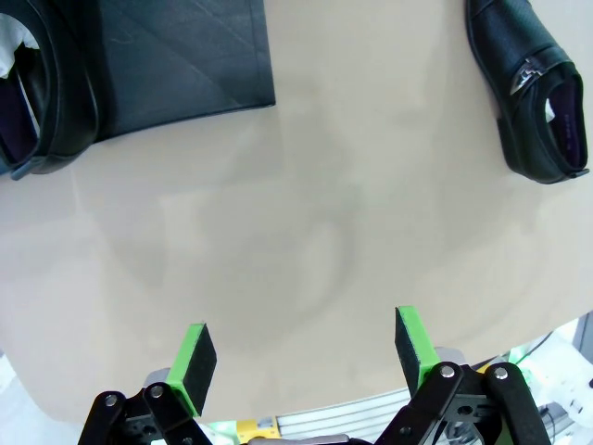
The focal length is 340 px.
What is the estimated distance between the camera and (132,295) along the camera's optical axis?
1.121ft

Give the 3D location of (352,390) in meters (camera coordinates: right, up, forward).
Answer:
(0.072, -0.218, 0.412)

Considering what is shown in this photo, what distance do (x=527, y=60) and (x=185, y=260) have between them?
1.335 feet

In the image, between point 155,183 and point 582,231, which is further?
point 582,231

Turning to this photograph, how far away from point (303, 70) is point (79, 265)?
320 mm

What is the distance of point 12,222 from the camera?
300mm

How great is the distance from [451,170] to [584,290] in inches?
15.06

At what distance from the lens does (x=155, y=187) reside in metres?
0.313

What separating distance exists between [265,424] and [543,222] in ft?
1.830

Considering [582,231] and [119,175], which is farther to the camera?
[582,231]

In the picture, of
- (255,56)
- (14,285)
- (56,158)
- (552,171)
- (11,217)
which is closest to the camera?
(56,158)

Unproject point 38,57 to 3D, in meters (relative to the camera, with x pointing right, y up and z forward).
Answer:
(-0.185, 0.121, 0.165)

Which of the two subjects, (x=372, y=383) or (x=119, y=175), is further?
(x=372, y=383)

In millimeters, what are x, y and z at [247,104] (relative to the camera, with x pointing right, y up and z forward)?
(-39, 95, 245)

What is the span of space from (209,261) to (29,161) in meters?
0.218

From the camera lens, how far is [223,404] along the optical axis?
39.7 centimetres

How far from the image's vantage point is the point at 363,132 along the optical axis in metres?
0.320

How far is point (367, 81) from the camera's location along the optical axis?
1.004 feet

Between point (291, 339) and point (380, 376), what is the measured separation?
0.458 ft

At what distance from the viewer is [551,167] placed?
0.888ft

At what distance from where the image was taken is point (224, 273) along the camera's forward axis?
34.6 cm

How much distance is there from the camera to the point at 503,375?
8.3cm

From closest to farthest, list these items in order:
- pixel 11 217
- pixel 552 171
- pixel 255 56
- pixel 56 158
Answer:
pixel 56 158 → pixel 255 56 → pixel 552 171 → pixel 11 217
